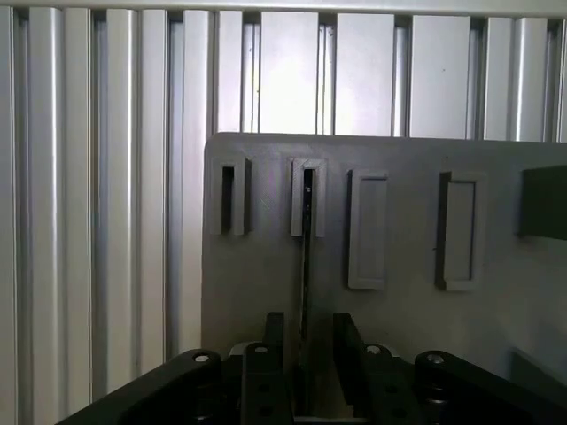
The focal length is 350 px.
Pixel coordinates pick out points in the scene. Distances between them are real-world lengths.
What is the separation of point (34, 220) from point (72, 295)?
45 millimetres

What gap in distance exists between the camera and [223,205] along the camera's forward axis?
155 mm

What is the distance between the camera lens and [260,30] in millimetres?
182

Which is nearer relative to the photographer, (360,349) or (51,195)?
(360,349)

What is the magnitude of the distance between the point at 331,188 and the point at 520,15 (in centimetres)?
13.6

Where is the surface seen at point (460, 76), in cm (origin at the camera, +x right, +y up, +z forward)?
(9.4, 7.4, 18.2)

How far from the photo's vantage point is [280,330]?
0.124 meters

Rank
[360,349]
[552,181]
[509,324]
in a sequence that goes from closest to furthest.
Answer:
[360,349], [552,181], [509,324]

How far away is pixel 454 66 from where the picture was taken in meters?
0.182

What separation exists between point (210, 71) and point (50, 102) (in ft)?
0.283

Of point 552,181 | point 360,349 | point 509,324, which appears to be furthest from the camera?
point 509,324

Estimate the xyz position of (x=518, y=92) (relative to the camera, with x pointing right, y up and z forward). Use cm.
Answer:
(12.5, 6.6, 18.3)

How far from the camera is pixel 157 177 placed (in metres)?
0.185

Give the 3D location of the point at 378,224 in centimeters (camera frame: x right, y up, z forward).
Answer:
(4.6, -0.4, 16.9)

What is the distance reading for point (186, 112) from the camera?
183 mm

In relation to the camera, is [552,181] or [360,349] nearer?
[360,349]

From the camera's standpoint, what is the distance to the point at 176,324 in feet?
0.615

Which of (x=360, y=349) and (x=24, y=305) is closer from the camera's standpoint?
(x=360, y=349)

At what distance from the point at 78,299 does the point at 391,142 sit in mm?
184

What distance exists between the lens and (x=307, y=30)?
0.597 ft

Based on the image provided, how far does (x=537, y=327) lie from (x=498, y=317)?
0.070 feet

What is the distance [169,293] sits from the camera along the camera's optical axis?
187mm

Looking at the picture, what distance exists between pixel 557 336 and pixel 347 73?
17.5 cm
